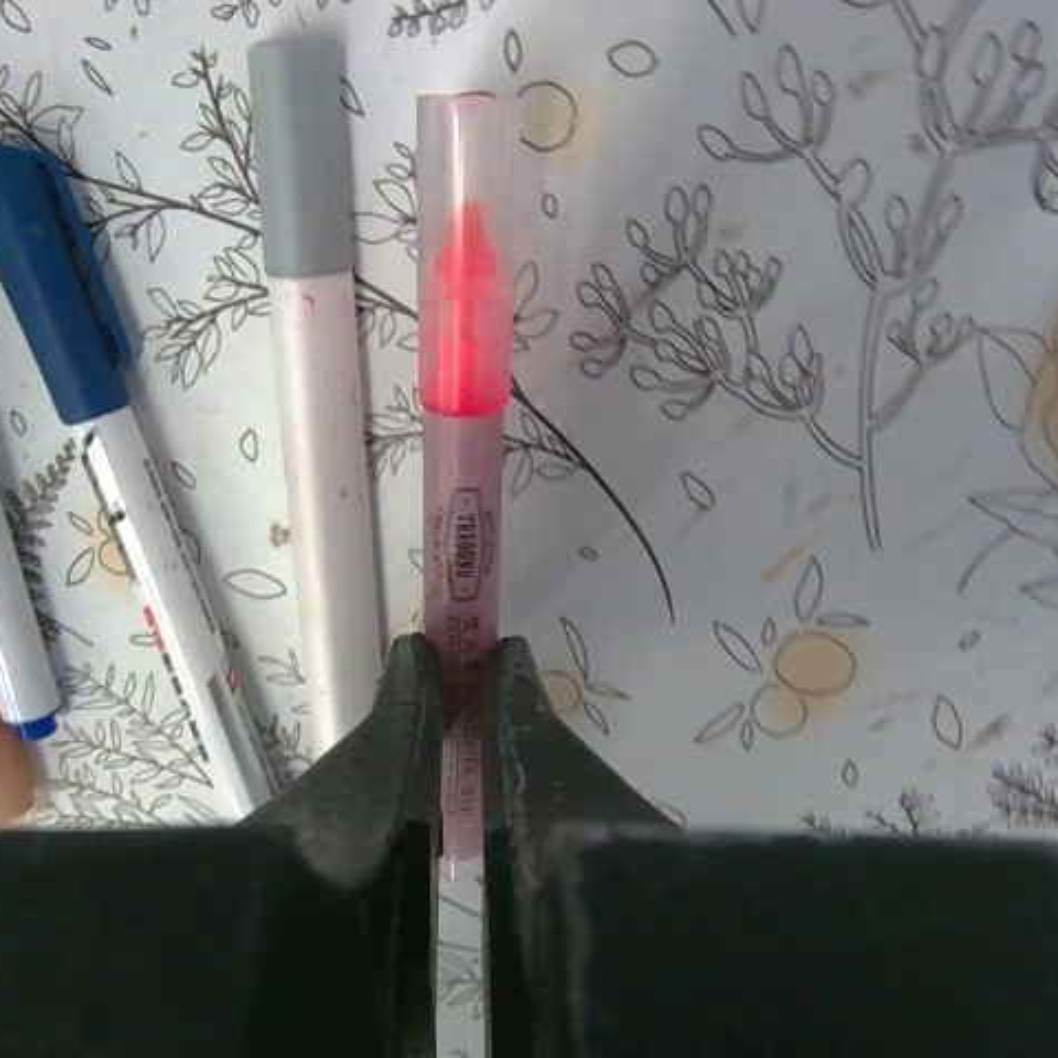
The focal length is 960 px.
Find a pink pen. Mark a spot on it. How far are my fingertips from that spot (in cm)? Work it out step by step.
Where the fingertips would meet: at (464, 657), depth ≈ 14.9 cm
Pink pen: at (457, 120), depth ≈ 11.9 cm
Ahead = object depth - fingertip depth = 11.9 - 14.9 = -3.0 cm
Right of the fingertips ≈ -0.1 cm
Down from the fingertips ≈ -7.1 cm
Distance = √(ahead² + right² + down²) = √((-3.0)² + (-0.1)² + (-7.1)²) = 7.7 cm
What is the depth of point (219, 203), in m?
0.142
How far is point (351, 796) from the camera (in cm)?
8.4
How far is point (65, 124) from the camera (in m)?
0.140
